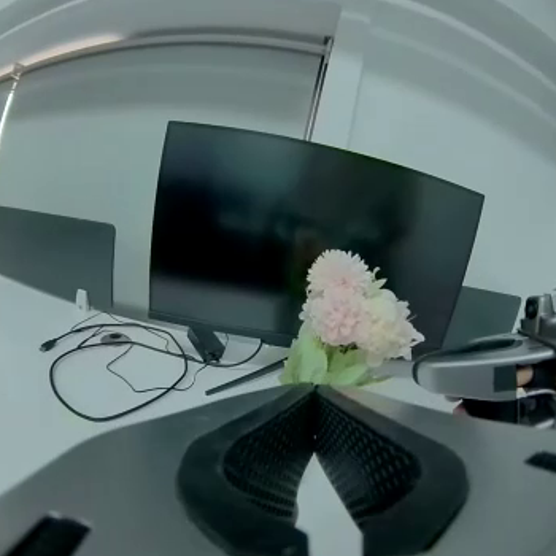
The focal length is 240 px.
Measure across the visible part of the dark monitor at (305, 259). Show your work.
True size ≈ 34.6 cm
Edge pixels: (288, 342), (329, 148)
Size in the image = √((329 − 288)² + (342 − 148)²) = 198 px
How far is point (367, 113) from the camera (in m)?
0.572
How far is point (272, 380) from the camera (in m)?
0.457
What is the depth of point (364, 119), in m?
0.575
